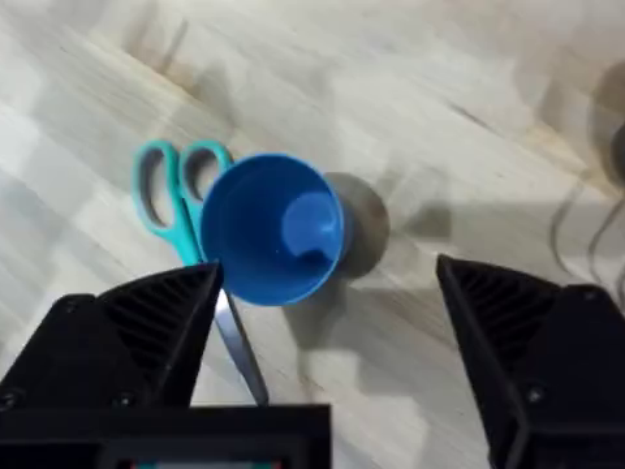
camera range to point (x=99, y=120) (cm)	38
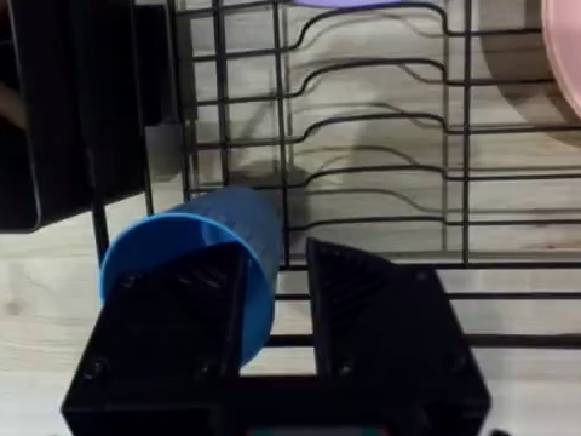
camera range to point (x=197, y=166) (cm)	30
